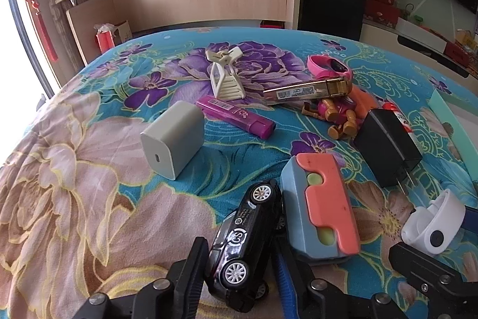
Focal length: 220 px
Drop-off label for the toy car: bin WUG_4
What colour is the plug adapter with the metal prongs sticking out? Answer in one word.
Black
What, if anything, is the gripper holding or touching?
A toy car is between the gripper's jaws.
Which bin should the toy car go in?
The toy car should go in bin WUG_4.
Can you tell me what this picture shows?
A robot gripper reaches over a table with a floral cloth, where a toy car, chargers and other small colourful items are scattered.
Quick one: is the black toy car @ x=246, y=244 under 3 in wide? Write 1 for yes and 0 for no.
1
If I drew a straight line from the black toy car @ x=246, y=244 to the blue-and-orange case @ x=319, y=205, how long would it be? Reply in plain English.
~1.9 in
